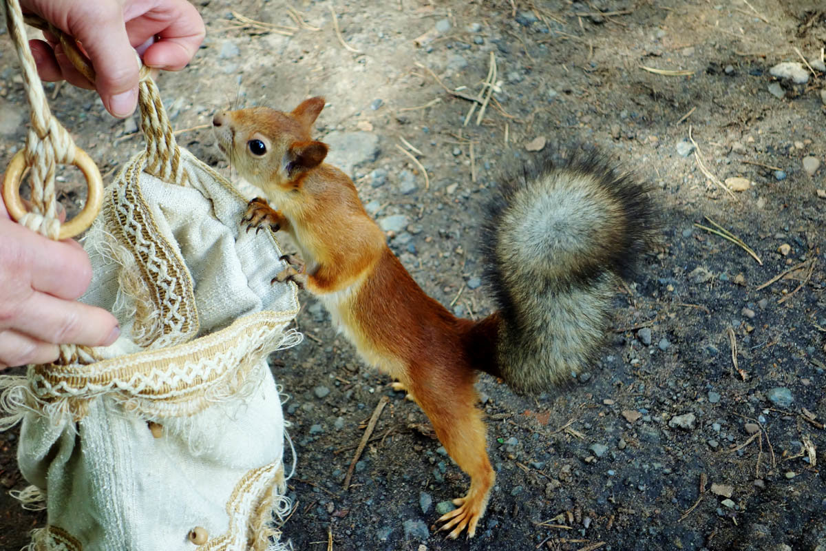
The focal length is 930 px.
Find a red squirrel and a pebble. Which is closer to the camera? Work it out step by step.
Red squirrel: at (417, 332), depth ≈ 47.9 cm
Pebble: at (351, 149), depth ≈ 63.6 cm
Depths: 47.9 < 63.6
Closer: red squirrel
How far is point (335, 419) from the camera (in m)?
0.524
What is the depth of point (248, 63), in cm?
69.0
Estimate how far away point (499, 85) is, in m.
0.672
